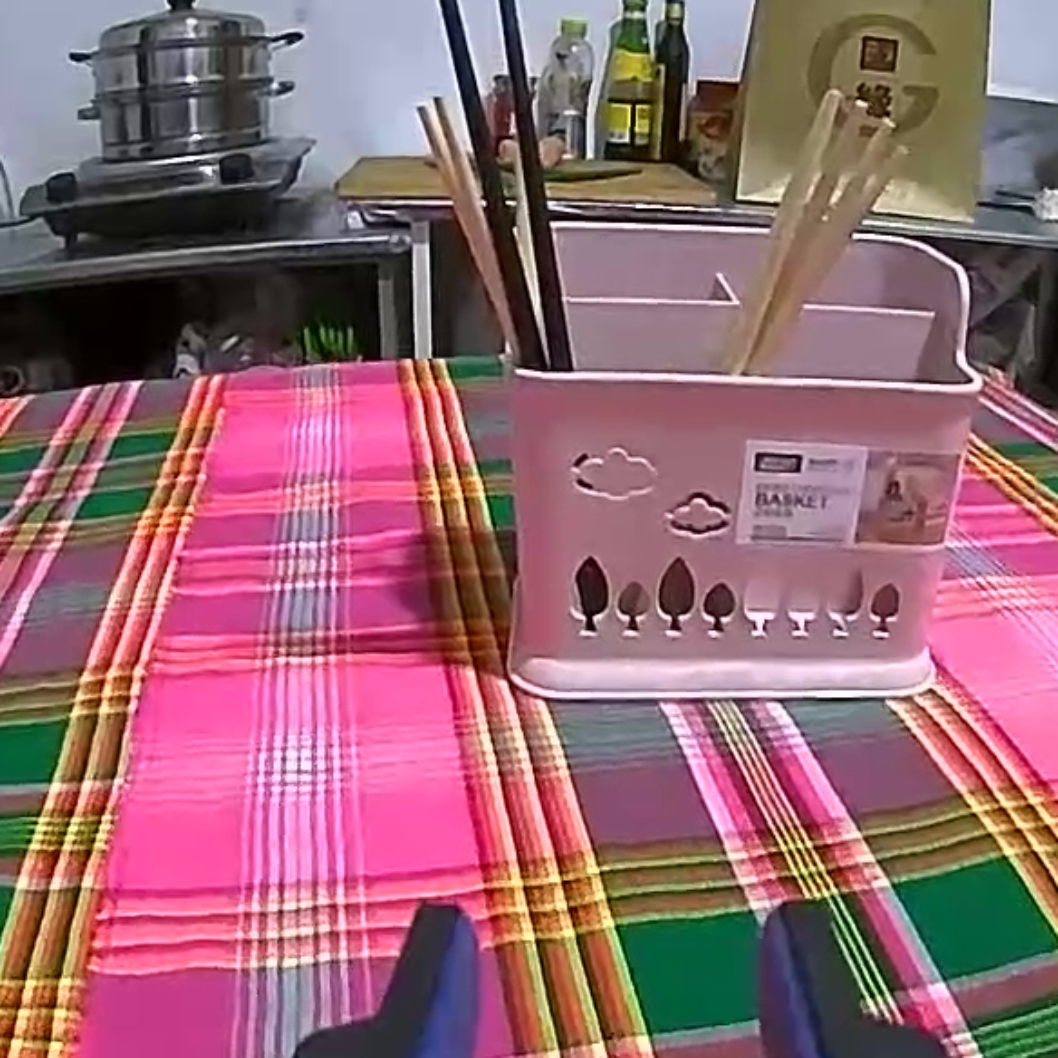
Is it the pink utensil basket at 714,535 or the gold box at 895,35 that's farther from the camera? the gold box
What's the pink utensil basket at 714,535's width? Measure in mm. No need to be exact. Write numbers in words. one hundred thirty-eight millimetres
